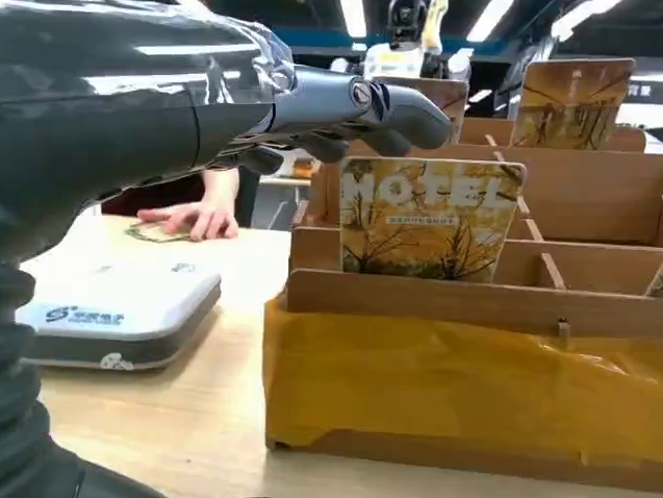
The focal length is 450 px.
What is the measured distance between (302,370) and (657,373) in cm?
11.4

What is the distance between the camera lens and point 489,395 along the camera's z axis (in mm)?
150

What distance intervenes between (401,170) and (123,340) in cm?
15.0

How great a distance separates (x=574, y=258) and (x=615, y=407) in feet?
0.172

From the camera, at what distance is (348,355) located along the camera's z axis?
152 millimetres

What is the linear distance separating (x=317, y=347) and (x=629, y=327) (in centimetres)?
10.1

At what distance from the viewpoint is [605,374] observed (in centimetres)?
14.3

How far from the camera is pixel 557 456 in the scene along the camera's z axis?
0.151 meters

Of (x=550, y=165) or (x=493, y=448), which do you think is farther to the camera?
(x=550, y=165)

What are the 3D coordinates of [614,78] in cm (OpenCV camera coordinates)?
(14.3, -8.6, 22.7)

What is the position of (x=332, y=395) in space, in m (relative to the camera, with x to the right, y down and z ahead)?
(0.000, 0.050, 0.154)

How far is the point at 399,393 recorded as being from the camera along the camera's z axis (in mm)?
153

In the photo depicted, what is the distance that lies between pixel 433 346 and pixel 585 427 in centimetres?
5.6

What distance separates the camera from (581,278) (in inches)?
6.61

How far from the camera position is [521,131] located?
25.0cm

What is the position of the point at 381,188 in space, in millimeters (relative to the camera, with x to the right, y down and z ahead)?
(15, -18, 133)

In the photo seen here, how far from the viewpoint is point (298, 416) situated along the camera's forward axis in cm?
15.6

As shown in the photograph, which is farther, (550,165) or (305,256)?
(550,165)

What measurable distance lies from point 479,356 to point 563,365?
2.6cm

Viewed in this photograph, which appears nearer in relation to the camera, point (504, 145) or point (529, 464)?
point (529, 464)

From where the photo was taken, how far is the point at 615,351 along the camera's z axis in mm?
145
